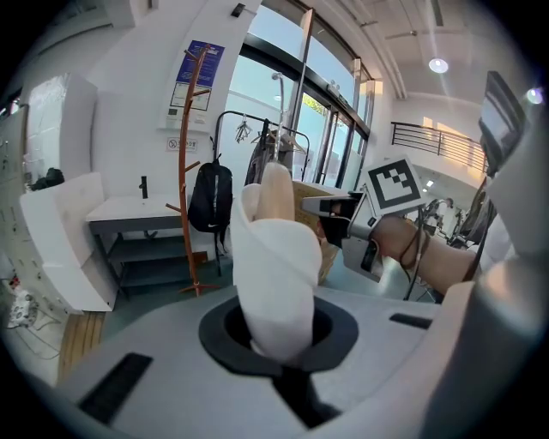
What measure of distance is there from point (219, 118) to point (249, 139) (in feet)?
1.813

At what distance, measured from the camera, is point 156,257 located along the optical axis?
0.781 m

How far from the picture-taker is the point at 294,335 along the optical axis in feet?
0.197

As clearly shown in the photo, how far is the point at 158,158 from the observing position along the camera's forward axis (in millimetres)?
781

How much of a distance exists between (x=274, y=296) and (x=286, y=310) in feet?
0.035

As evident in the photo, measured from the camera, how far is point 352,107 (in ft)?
7.013

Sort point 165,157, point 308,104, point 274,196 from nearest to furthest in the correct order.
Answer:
point 274,196, point 165,157, point 308,104

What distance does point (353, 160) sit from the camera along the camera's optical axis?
291.5 centimetres

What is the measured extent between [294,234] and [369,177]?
0.137m

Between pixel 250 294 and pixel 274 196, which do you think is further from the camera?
pixel 274 196

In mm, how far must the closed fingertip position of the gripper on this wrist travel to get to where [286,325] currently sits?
50

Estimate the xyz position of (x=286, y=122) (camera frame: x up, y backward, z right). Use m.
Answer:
(1.351, -1.591, 0.189)

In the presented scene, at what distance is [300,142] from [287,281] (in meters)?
2.097

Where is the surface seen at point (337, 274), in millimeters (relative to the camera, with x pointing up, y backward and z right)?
(-757, -1521, 840)

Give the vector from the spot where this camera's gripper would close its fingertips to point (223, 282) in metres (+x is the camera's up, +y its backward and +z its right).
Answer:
(-0.597, -1.055, -0.506)

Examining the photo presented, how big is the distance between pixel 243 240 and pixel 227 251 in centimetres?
135.2

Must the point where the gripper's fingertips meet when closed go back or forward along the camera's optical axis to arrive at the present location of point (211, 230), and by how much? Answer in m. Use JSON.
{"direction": "forward", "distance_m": 0.885}

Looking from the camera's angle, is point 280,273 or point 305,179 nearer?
point 280,273

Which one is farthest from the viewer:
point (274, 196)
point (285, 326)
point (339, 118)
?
point (339, 118)

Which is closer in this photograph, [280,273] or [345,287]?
[280,273]

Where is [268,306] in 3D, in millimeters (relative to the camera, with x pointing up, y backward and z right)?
(-50, -64, -3)

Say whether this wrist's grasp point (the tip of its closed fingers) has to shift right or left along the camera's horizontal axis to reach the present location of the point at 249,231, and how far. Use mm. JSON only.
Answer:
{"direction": "left", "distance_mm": 22}

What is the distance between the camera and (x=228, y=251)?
4.255 feet

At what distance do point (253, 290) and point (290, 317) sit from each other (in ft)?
0.086

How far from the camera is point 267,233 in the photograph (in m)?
0.072

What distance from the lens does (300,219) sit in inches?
32.93

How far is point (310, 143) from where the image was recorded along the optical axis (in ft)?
6.449
